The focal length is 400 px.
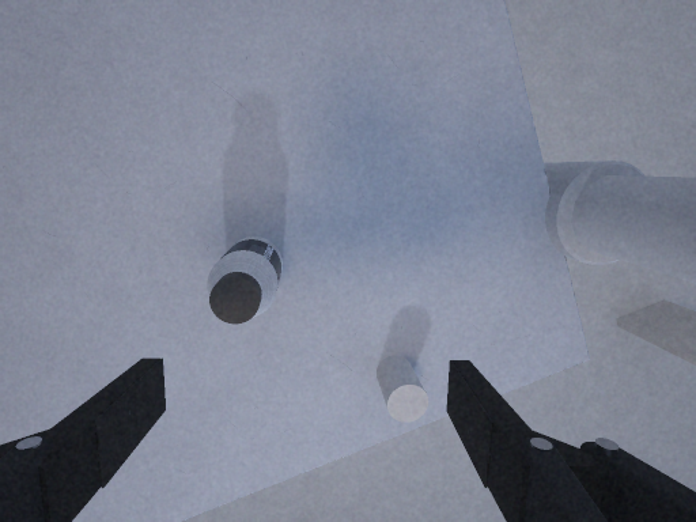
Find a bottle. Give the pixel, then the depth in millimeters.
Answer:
(245, 280), 243 millimeters

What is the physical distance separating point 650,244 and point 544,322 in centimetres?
14.1

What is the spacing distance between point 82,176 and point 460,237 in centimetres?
31.2

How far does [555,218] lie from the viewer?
346 mm

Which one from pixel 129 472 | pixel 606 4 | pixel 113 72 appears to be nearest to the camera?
pixel 113 72

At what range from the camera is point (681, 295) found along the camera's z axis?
4.806ft

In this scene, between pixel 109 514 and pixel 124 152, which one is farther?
pixel 109 514

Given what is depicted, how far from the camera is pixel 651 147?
1330 millimetres

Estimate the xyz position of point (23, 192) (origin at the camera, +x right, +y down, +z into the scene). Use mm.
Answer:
(-251, -53, 312)

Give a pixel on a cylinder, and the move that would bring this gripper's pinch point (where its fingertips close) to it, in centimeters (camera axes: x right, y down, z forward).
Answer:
(401, 389), offset (5.8, 5.9, 18.0)

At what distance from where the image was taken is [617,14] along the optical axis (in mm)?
1226

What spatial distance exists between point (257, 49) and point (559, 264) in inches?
12.48

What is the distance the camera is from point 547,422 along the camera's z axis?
1525mm

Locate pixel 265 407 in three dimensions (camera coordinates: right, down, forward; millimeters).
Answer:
(-76, 135, 373)

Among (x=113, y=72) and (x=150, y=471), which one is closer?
(x=113, y=72)

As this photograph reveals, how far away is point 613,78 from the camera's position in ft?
4.157

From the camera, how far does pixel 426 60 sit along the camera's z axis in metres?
0.321

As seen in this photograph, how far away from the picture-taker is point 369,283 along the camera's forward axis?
357 mm

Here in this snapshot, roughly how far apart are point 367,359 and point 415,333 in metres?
0.050
